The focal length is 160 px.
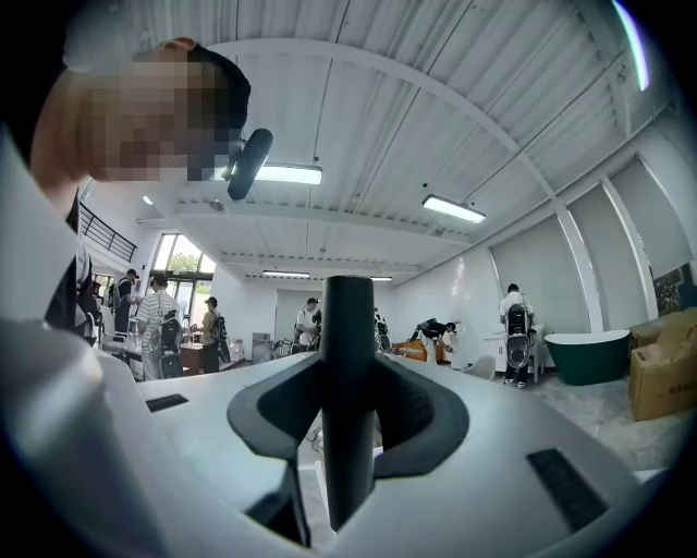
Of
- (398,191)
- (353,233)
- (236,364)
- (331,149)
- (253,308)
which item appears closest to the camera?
(331,149)

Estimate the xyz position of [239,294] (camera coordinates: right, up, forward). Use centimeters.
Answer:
(-404.4, -74.9, 520.2)

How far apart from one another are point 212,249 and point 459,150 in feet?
16.058

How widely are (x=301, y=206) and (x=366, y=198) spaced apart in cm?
98.0

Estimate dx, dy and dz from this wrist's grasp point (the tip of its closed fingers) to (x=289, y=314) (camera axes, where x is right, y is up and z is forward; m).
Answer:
(-2.316, -1.436, 5.644)

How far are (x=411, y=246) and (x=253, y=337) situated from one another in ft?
18.578

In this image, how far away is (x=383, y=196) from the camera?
2.218 metres

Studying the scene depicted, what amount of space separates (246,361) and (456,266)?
22.359 ft

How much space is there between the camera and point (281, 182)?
1.863 metres

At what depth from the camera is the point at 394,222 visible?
2.703 m

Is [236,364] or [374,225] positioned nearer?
[374,225]

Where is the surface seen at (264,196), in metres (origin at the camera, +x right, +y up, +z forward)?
(-1.257, 1.097, 2.067)

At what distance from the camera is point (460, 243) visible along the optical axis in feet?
10.233

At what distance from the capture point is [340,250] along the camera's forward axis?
3.834m

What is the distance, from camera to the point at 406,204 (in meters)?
2.371

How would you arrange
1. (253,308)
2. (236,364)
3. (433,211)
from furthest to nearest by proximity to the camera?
(253,308) > (236,364) > (433,211)

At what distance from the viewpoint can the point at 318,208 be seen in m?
2.404

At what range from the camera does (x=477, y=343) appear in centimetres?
292.5

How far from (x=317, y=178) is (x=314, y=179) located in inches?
1.45

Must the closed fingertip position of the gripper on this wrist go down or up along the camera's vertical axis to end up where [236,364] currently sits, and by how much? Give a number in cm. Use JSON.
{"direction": "down", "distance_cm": 253.2}

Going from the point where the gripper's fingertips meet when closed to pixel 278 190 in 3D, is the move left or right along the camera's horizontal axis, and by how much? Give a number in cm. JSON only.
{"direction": "left", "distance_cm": 99.5}

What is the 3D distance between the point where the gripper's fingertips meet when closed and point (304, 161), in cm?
206.7

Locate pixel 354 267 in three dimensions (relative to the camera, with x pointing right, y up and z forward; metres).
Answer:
(0.054, 0.172, 4.503)

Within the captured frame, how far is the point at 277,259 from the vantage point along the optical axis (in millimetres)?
4069

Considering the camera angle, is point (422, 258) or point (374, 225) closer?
point (374, 225)

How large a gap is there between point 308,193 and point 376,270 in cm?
305.6
